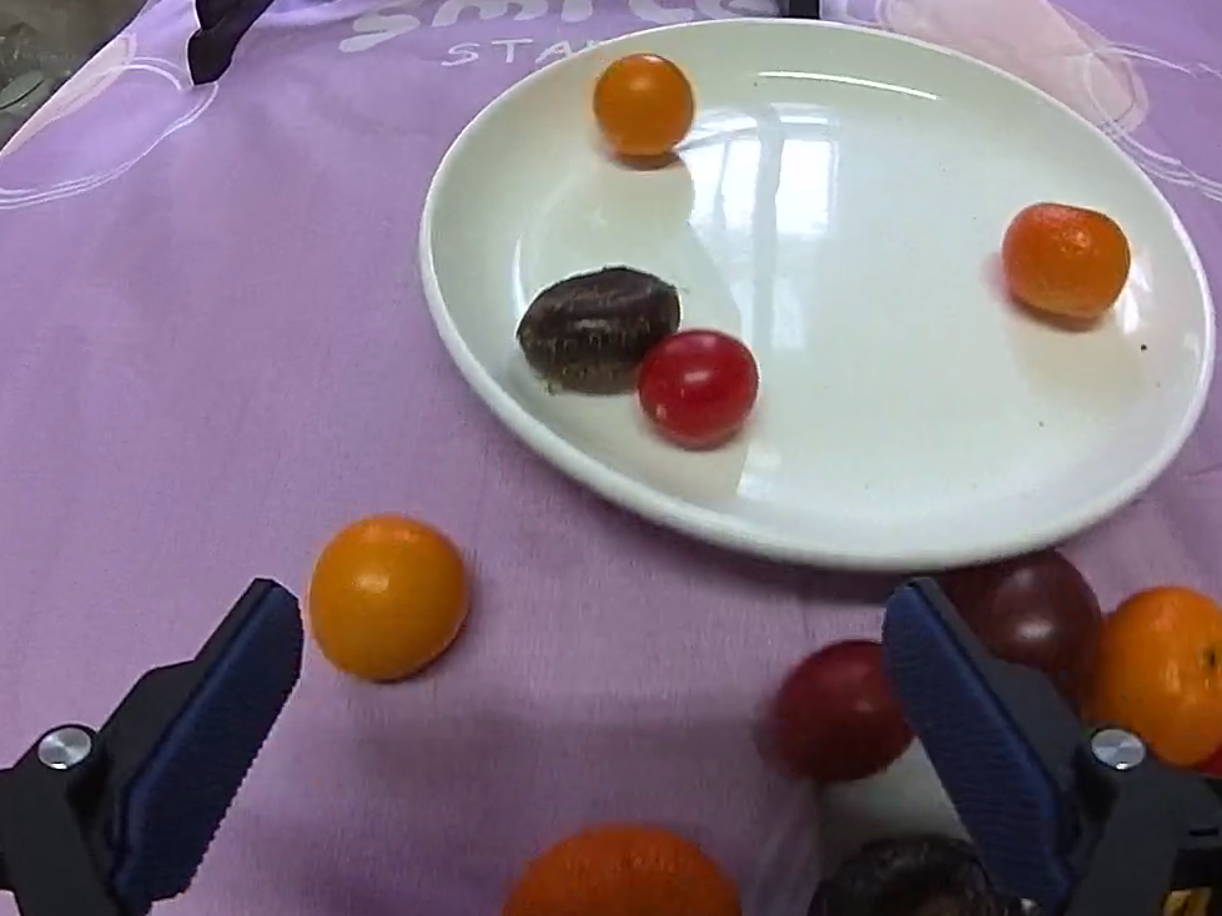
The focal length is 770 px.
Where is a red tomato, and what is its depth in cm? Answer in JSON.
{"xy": [699, 387], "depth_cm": 18.3}
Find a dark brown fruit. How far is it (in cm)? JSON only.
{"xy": [594, 330], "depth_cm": 19.6}
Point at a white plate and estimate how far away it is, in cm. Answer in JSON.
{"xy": [915, 484], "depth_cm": 18.6}
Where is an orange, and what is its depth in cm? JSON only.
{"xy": [388, 597], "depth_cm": 15.4}
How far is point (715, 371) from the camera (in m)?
0.184
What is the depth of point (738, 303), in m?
0.233
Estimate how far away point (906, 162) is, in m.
0.273
